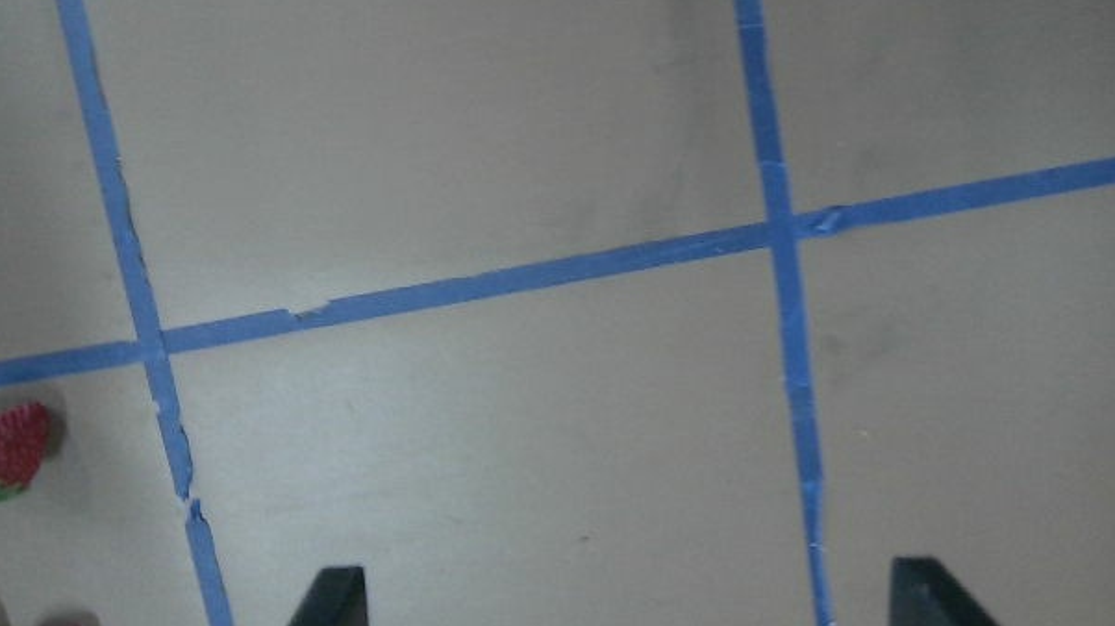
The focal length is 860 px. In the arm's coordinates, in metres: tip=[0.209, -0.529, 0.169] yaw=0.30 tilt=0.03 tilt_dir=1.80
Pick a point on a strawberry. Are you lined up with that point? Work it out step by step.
Strawberry: at (6, 439)
Spot straight below the gripper: (593, 390)
Offset right in the picture: about -0.216 m
Offset up in the picture: about -0.008 m
Picture right, in the arm's axes = (cos(yaw), sin(yaw)) = (cos(0.30), sin(0.30)) = (0.955, 0.296)
Picture up, in the arm's axes = (-sin(yaw), cos(yaw)) = (-0.296, 0.955)
Move = offset right * picture right + offset up * picture up = -0.216 * (0.955, 0.296) + (-0.008) * (-0.296, 0.955) = (-0.204, -0.072) m
Goal = tip + move = (0.209, -0.529) + (-0.204, -0.072) = (0.005, -0.601) m
Length of the move = sqrt((-0.204)^2 + (-0.072)^2) = 0.216 m
Lined up (within 0.02 m)? 0.216 >= 0.02, so no
